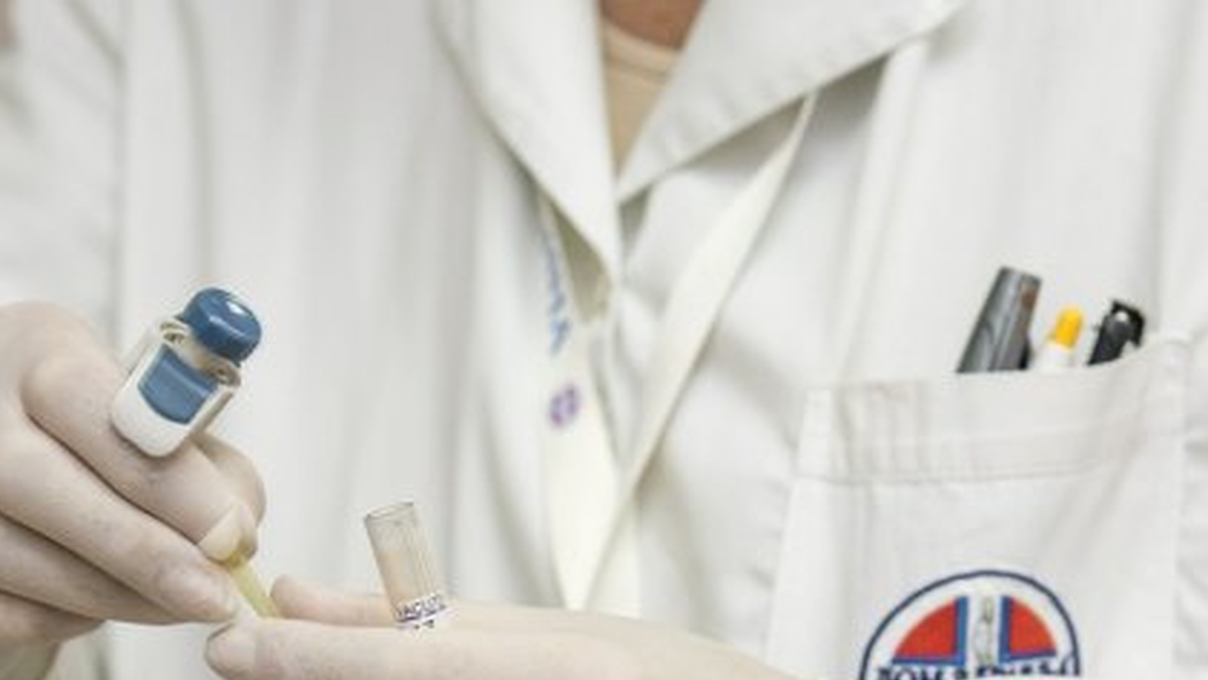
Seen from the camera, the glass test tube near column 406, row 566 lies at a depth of 0.95 m.
